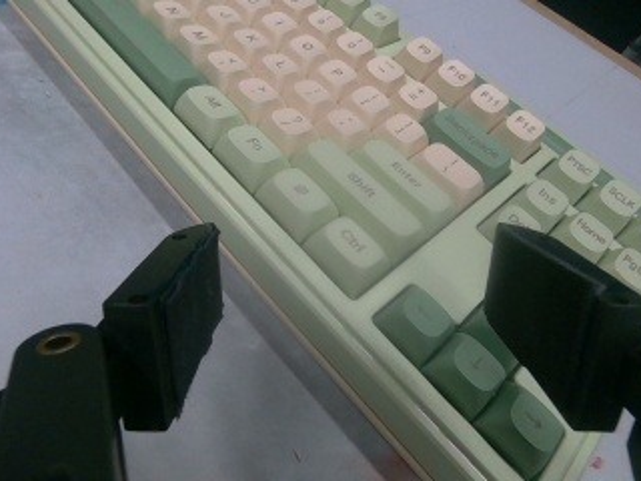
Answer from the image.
Operator: Find the real distance, not the image one, between the spot at <181, 163> and the spot at <465, 93>. Use inches. Round it.
Robot: 5
Operator: In this picture, how far from the camera is the spot at <577, 305> in inches? Round it.
Robot: 3
Operator: Which is further into the scene, the spot at <181, 163> or the spot at <465, 93>?
Robot: spot at <465, 93>
Operator: So how far away from us is the spot at <597, 303> in this picture in inches? Round it.
Robot: 3
Operator: How far does the spot at <595, 219> lie from the point of view of this shot in inches? Round it.
Robot: 6
Operator: Camera-to-spot at <585, 287> range in inches? Round it.
Robot: 3
Operator: I want to know how far the spot at <345, 65> is from the camera. Use inches. Round it.
Robot: 7
Operator: I need the actual distance from the spot at <595, 219> to the spot at <345, 65>, not the on-screen one. Use inches. Round it.
Robot: 4
